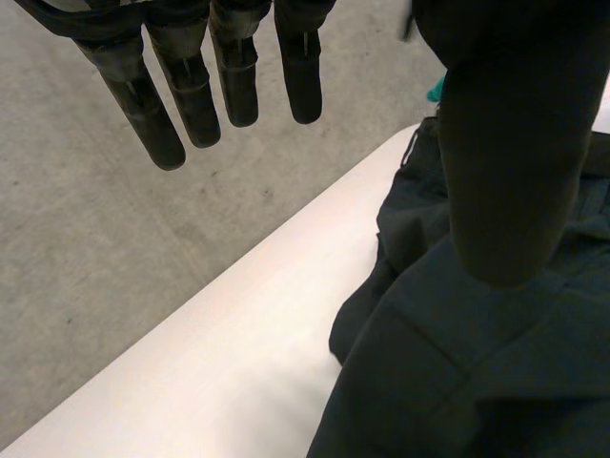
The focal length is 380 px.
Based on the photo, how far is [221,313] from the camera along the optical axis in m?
0.57

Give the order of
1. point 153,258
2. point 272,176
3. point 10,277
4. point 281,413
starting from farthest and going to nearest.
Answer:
point 272,176
point 153,258
point 10,277
point 281,413

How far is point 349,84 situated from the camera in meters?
0.90

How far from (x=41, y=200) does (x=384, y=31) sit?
855 mm

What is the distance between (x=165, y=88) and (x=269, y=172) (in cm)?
25.1

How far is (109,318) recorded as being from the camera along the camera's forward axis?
25.08 inches

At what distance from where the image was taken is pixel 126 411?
1.537 feet

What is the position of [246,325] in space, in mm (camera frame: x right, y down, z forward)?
(-79, 124, 496)

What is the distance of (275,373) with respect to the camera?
14.98 inches

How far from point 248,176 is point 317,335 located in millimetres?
450

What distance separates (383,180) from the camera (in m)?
0.71

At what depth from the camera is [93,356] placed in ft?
2.05

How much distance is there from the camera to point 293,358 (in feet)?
1.27

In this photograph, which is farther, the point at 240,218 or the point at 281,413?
the point at 240,218

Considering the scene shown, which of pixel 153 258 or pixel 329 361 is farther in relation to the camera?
pixel 153 258

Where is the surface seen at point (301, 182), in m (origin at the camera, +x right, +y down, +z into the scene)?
(-0.010, -0.110, 0.837)

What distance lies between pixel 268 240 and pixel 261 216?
0.06 m

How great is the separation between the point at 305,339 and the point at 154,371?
0.834ft

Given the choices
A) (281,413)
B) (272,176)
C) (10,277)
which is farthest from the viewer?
(272,176)

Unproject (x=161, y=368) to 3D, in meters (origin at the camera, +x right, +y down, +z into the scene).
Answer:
(-0.201, 0.190, 0.519)

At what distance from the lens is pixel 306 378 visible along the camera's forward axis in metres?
0.35

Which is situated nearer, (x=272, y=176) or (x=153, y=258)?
(x=153, y=258)

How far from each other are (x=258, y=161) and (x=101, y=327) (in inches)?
16.66
